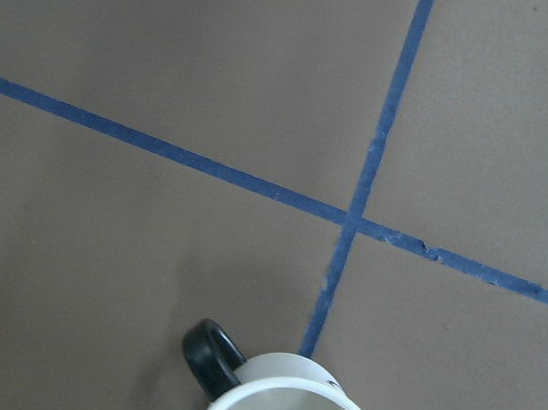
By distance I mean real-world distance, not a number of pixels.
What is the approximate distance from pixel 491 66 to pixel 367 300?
179 millimetres

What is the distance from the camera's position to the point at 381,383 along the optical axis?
0.304m

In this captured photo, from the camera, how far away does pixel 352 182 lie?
0.316 meters

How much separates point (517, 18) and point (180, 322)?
30.4cm

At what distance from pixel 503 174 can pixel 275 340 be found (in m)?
0.184

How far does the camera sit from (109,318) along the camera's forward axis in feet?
1.005

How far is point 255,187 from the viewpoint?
31.5 centimetres

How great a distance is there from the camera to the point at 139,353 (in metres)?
0.304

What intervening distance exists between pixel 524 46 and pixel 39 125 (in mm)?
330

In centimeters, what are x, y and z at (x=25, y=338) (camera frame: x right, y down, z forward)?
(-15.6, 8.4, 30.5)

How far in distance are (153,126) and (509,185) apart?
23.8cm

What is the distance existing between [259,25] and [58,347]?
0.246 meters

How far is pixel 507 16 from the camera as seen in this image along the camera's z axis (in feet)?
1.077

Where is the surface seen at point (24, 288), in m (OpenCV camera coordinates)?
(-0.158, 0.053, 0.307)

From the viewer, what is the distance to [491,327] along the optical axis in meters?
0.308

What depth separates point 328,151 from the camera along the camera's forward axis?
0.318 m

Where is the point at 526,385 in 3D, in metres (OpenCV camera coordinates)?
(0.159, 0.114, 0.305)

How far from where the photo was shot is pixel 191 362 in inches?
9.19
